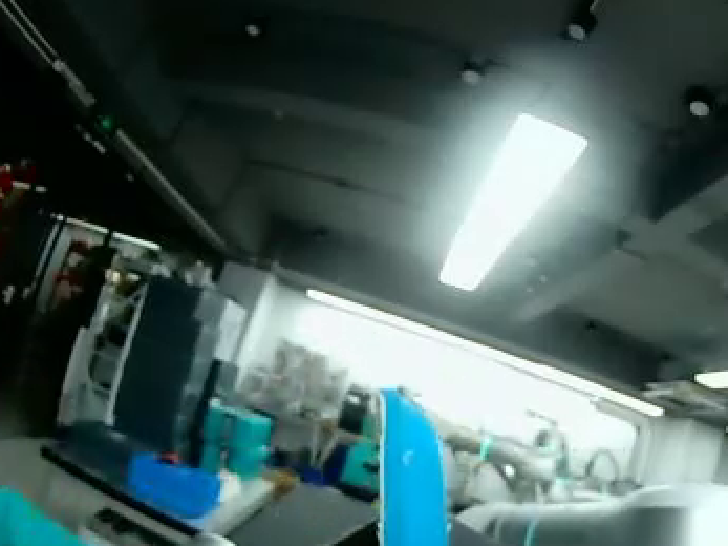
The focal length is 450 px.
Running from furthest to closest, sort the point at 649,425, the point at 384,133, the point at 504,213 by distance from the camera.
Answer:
the point at 649,425
the point at 384,133
the point at 504,213

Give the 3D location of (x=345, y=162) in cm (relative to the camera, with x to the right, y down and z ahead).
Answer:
(-16.8, -91.7, 361.0)

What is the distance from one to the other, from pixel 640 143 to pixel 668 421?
4120 millimetres

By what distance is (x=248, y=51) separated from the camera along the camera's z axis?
2.748m

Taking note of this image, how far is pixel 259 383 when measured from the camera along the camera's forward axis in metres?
4.734

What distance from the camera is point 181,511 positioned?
50.44 inches

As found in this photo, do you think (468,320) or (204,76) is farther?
(468,320)

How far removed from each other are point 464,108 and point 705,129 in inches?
55.89

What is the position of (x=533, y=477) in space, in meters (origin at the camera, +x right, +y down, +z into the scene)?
(0.478, 0.568, 1.089)

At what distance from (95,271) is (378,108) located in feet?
11.140

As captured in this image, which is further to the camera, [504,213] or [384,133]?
[384,133]

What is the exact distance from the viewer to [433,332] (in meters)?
4.959

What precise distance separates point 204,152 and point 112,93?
120.8 cm

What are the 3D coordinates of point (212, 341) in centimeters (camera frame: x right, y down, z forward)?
(-72.8, 30.0, 202.9)

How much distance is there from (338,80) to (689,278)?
2.998 meters

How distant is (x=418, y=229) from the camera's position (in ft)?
13.568

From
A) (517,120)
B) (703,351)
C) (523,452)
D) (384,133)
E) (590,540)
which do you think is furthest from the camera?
(703,351)

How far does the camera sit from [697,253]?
235.6 cm

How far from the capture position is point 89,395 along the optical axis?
12.453 ft

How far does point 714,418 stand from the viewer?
169.33 inches

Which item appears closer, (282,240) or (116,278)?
(116,278)

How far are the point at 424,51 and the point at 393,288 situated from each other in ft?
9.855

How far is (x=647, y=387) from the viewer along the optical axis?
170.43 inches
